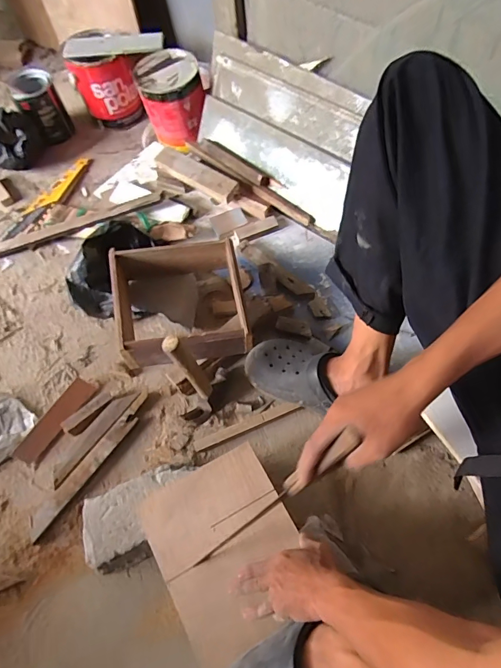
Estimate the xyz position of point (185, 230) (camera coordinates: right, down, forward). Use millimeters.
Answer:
(-135, -221, 959)

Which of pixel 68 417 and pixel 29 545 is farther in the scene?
pixel 68 417

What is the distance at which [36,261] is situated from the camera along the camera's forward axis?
1011 millimetres

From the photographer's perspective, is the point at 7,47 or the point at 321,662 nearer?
the point at 321,662

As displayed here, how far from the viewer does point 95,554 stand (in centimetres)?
60.7

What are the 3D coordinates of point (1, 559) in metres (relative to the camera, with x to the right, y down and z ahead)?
(-0.408, 0.379, 0.683)

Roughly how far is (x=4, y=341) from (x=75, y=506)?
0.395m

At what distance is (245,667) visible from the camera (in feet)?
1.466

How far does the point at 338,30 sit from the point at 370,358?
25.97 inches

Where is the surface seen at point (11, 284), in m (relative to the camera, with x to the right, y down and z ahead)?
(-0.513, -0.096, 0.981)

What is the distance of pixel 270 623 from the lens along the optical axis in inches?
20.19

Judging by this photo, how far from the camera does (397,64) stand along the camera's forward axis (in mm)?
486

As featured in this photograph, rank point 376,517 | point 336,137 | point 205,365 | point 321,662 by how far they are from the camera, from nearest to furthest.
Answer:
point 321,662 → point 376,517 → point 205,365 → point 336,137

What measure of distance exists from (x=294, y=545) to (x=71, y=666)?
38.9 centimetres

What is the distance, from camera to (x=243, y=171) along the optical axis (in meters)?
0.997

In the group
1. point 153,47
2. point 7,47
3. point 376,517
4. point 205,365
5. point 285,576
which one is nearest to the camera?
point 285,576

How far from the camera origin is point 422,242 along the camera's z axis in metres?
0.501

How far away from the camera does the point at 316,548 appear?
0.512 metres

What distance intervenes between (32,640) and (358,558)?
1.738 feet

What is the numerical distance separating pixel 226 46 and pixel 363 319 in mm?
735

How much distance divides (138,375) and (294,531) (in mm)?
439

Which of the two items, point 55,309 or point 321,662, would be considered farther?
point 55,309

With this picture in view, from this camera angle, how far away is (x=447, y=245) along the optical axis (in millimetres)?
490
